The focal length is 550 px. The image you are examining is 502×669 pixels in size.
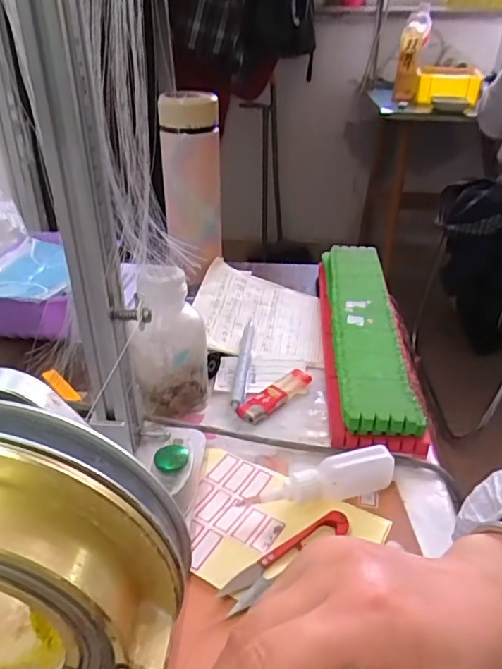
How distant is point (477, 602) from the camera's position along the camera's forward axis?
0.670ft

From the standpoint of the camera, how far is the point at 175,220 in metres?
0.629

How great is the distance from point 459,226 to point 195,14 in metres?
0.796

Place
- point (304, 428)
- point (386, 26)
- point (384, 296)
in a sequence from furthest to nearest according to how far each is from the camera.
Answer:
point (386, 26) > point (384, 296) > point (304, 428)

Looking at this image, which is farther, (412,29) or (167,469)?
(412,29)

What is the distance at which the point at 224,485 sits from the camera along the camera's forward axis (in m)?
0.401

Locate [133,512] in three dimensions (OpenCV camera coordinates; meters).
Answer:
(-0.035, 0.054, 0.160)

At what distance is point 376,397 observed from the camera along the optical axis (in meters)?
0.441

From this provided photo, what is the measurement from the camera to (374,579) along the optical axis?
189 mm

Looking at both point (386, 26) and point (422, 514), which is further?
point (386, 26)

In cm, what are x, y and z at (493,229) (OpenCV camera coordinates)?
(48.5, -20.8, 111.1)

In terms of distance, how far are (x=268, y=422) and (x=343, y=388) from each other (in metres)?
0.070

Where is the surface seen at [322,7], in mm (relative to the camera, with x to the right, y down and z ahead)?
(156, -716, 1243)

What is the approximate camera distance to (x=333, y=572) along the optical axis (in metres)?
0.197

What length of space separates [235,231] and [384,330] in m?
1.332

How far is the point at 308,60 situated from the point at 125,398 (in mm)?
1262

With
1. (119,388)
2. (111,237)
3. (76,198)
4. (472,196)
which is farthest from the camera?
(472,196)

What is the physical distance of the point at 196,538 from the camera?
0.361 metres

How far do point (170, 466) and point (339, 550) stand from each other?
169 millimetres

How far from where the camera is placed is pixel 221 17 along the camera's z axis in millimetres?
1270

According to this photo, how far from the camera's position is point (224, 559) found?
0.346 meters

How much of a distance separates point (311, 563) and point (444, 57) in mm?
1543

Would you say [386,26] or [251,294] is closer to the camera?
[251,294]
